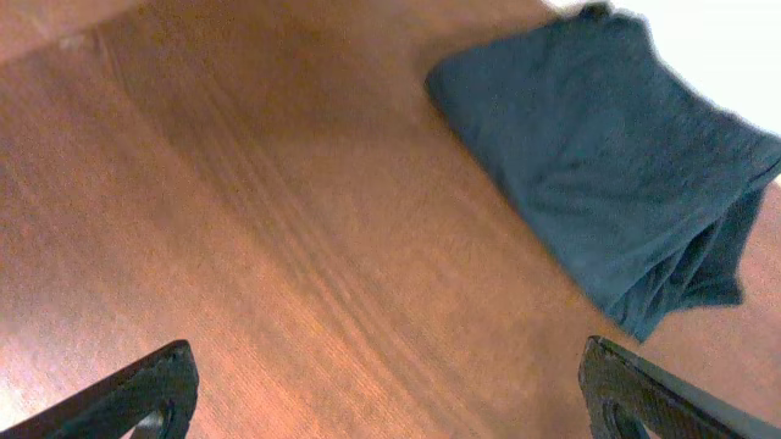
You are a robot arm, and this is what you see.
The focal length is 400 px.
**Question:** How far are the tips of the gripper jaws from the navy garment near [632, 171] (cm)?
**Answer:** 30.8 centimetres.

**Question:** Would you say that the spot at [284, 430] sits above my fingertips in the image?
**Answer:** No.

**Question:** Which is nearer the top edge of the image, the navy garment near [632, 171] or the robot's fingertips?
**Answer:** The navy garment near [632, 171].

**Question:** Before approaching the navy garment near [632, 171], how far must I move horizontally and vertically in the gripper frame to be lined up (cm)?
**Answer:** Right by 19.6 centimetres and down by 3.3 centimetres.

